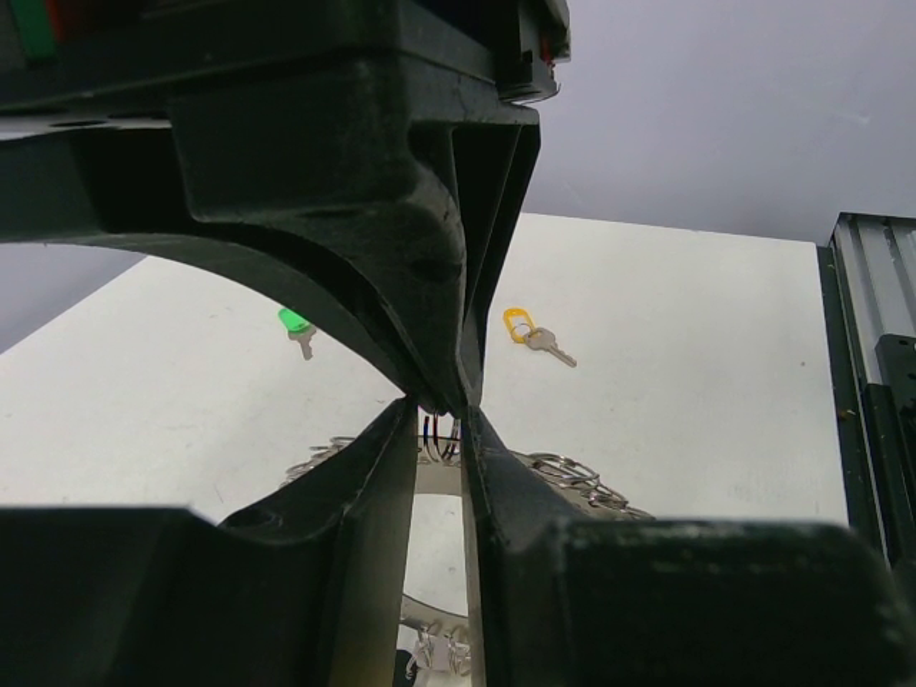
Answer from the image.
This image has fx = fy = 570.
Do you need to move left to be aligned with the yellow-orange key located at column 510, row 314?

no

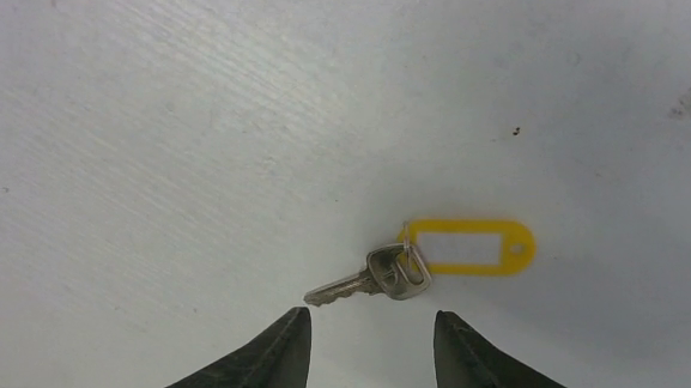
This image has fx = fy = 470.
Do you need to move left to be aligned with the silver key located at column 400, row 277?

no

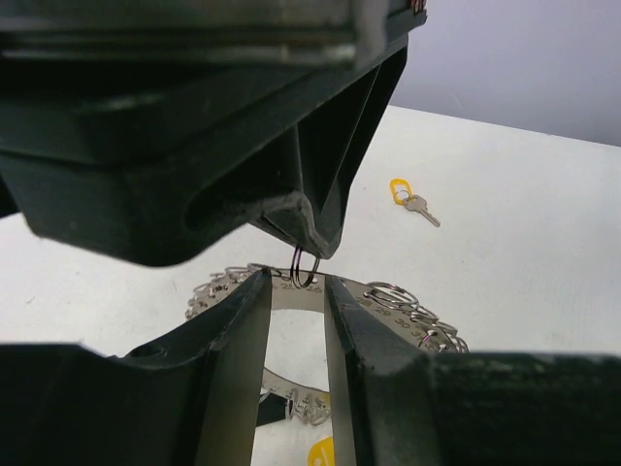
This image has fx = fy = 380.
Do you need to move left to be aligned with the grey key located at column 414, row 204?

no

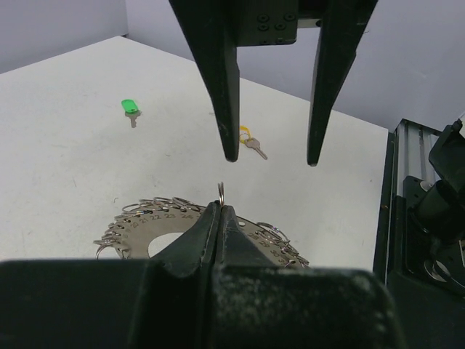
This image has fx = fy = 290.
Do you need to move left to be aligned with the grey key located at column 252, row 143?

no

